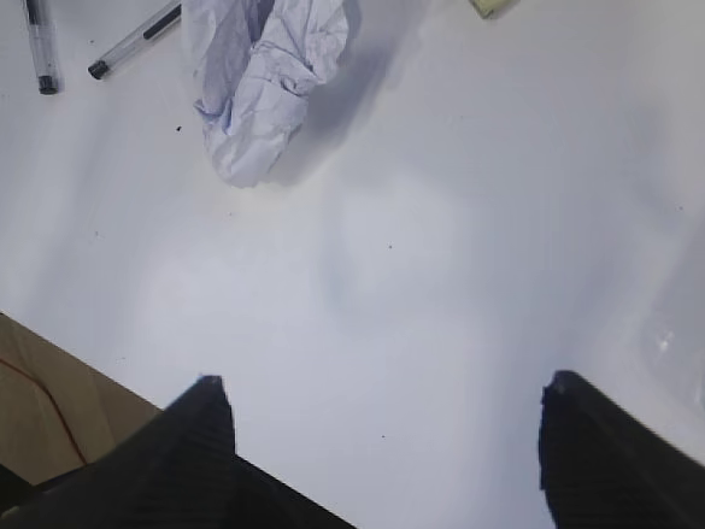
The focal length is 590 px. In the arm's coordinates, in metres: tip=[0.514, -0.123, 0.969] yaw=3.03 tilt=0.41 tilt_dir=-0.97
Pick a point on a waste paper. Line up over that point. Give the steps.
Waste paper: pixel (269, 66)
Where the gripper would land: (472, 276)
Gap right in the image ≈ -0.089 m
Gap up in the image ≈ 0.096 m
Image right, in the arm's axes = (cos(yaw), sin(yaw)) = (cos(3.03), sin(3.03)) = (-0.994, 0.111)
Image up, in the arm's axes = (-sin(yaw), cos(yaw)) = (-0.111, -0.994)
Move = gap right × image right + gap up × image up = -0.089 × (-0.994, 0.111) + 0.096 × (-0.111, -0.994) = (0.078, -0.105) m
Goal = tip + move = (0.514, -0.123) + (0.078, -0.105) = (0.592, -0.228) m
Length of the move = √(0.078² + (-0.105)²) = 0.131 m
Already lined up (within 0.02 m)? 0.131 ≥ 0.02, so no
